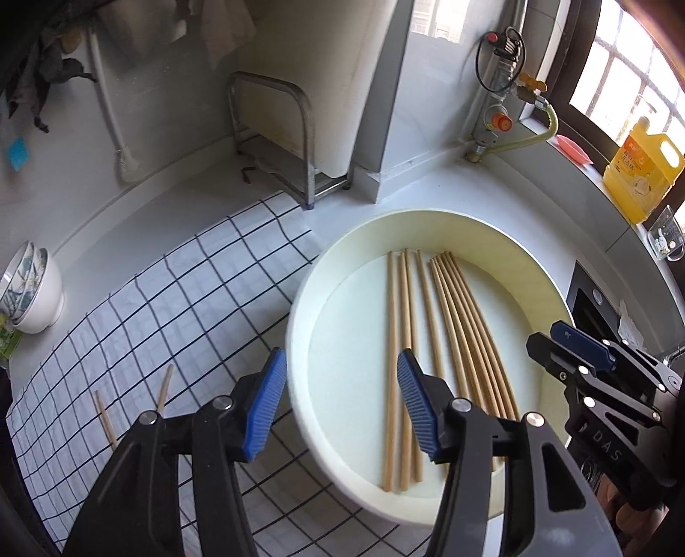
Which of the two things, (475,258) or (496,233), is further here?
(475,258)

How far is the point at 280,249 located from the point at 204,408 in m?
0.256

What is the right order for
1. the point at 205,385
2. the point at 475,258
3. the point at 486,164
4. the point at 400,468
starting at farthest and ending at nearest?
the point at 486,164
the point at 475,258
the point at 205,385
the point at 400,468

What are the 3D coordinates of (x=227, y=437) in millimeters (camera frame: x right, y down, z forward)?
(-33, 43, 62)

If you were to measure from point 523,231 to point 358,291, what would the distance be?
1.132ft

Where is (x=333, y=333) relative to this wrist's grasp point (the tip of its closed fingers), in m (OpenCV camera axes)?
(-0.007, 0.007, 0.106)

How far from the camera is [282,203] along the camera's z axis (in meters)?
0.307

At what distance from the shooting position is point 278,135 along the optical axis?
0.297m

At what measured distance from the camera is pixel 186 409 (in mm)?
207

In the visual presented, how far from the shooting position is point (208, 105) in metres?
0.309

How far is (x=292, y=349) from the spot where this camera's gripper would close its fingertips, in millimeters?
50

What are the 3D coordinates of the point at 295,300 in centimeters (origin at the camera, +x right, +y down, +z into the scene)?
(-3.3, 0.9, 18.4)

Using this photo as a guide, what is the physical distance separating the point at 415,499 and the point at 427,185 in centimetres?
43.3

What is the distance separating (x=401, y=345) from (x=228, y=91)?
439mm

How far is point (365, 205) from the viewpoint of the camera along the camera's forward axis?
360 millimetres

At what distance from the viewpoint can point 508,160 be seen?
0.419 metres

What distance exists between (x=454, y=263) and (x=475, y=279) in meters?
0.033

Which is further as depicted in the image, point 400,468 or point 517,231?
point 517,231

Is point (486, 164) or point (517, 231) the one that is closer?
point (517, 231)

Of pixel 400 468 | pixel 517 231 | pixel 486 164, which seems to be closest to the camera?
pixel 400 468

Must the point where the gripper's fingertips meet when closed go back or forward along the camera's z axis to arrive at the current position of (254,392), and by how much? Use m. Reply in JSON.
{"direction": "back", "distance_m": 0.049}

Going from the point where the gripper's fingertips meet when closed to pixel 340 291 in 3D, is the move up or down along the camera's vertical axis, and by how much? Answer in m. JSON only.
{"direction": "up", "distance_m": 0.031}

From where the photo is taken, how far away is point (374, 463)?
18.0cm

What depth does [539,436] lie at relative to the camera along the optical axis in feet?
0.169

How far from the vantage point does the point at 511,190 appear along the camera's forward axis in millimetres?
439

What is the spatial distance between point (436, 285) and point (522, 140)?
1.208 feet

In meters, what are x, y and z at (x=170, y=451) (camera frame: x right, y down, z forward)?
(-0.054, 0.051, 0.057)
